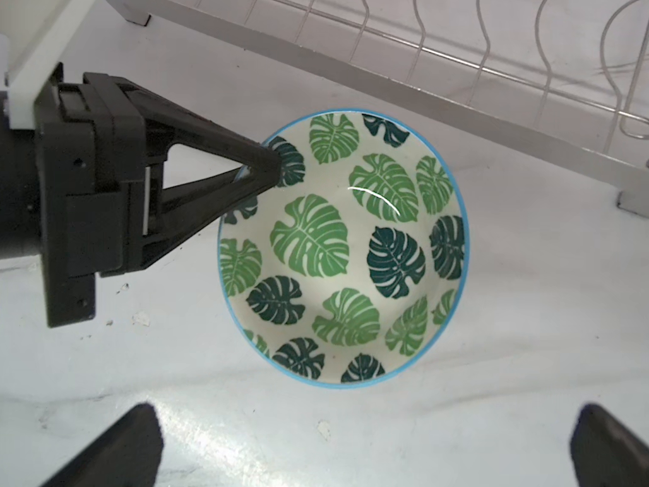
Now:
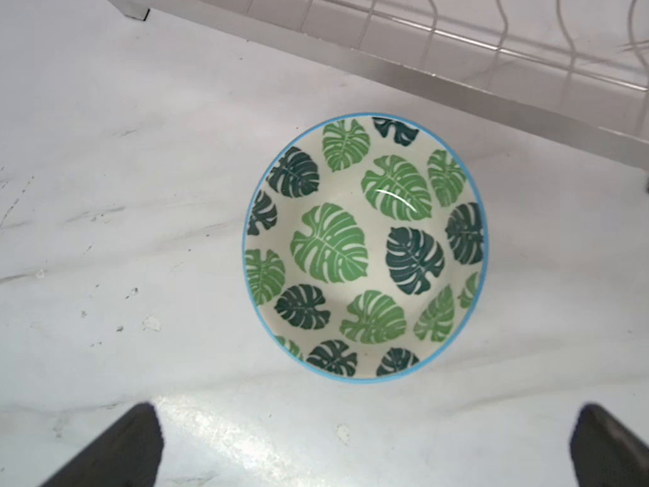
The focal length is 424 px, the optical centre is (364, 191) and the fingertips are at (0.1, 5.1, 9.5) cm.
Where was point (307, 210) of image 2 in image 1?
[291, 200]
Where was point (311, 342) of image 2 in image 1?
[280, 338]
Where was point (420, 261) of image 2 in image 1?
[401, 265]
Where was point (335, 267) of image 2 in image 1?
[315, 261]
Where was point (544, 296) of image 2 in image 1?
[520, 300]
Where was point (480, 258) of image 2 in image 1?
[458, 274]
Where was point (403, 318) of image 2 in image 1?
[377, 322]
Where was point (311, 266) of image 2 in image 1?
[290, 258]
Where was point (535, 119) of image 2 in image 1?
[513, 134]
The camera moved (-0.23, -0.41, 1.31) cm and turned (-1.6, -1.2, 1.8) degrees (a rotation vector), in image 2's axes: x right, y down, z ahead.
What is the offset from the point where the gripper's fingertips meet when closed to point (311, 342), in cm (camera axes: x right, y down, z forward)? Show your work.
Match in image 1: (280, 338)
Lens distortion: small, but non-square pixels can throw off triangulation
Depth ≈ 21.2 cm
Right of the camera ≈ -2.6 cm
Down from the camera ≈ 7.0 cm
Offset = (right, down, depth) − fingertips = (-2.6, 7.0, 21.2) − (0.1, 5.1, 9.5) = (-2.7, 1.9, 11.7) cm
Is that point where the fingertips would close? no
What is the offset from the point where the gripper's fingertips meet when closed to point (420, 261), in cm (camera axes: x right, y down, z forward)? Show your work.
Match in image 1: (401, 265)
Lens distortion: small
With the camera's turn undone = (401, 265) rotated by (1.6, 1.2, -1.8) degrees = (412, 252)
Disparity in y = 252 − 261 = -9 px, too small to triangulate
Depth ≈ 24.3 cm
Right of the camera ≈ 3.3 cm
Down from the camera ≈ 3.8 cm
Offset = (right, down, depth) − fingertips = (3.3, 3.8, 24.3) − (0.1, 5.1, 9.5) = (3.2, -1.3, 14.8) cm
Is that point where the fingertips would close? no
